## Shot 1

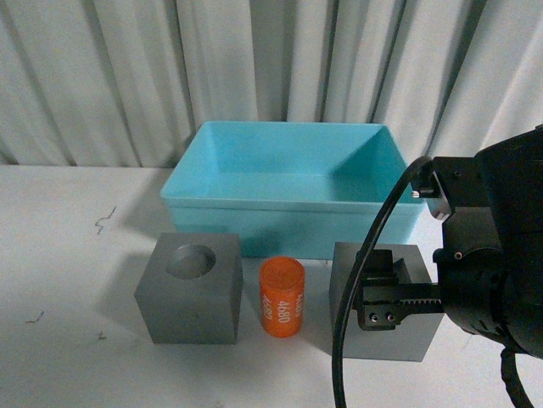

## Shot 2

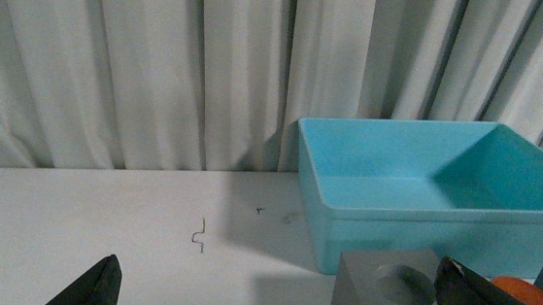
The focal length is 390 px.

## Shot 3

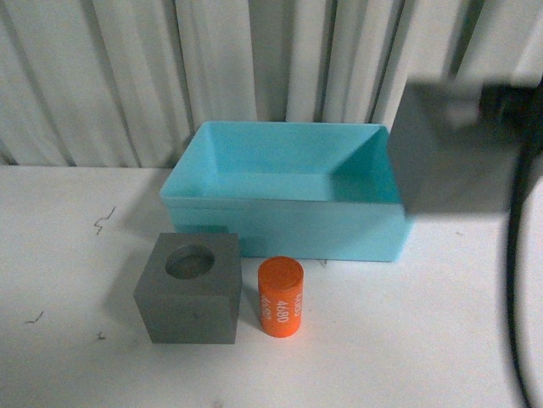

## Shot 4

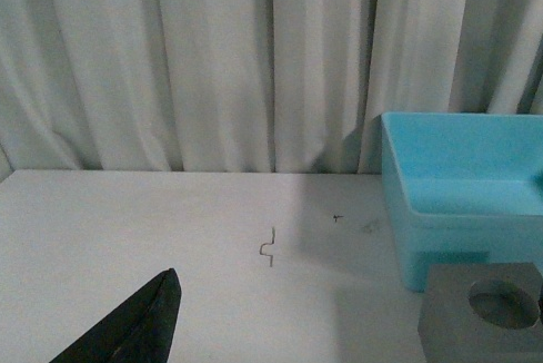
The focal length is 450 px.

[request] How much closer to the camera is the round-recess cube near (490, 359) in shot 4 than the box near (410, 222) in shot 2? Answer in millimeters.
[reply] 101 millimeters
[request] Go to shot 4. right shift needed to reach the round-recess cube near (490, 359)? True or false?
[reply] true
